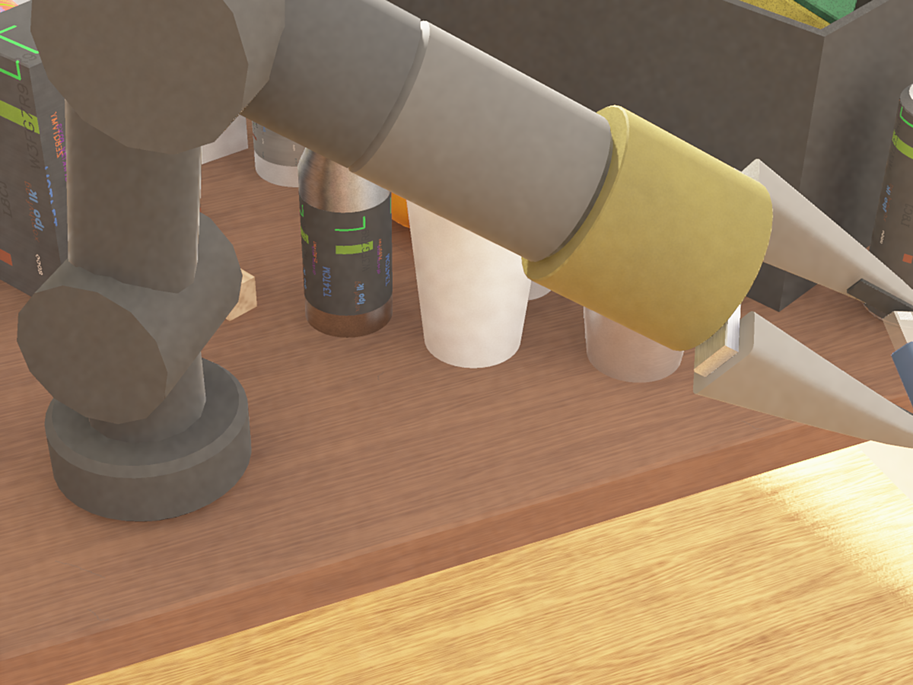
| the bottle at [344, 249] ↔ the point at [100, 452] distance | 18 cm. |
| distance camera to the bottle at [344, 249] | 83 cm. |
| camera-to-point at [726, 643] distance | 156 cm. |
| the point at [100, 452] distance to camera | 73 cm. |
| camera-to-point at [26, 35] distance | 81 cm. |
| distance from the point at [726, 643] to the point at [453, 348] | 83 cm. |
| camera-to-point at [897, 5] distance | 84 cm. |
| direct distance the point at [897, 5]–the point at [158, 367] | 44 cm. |
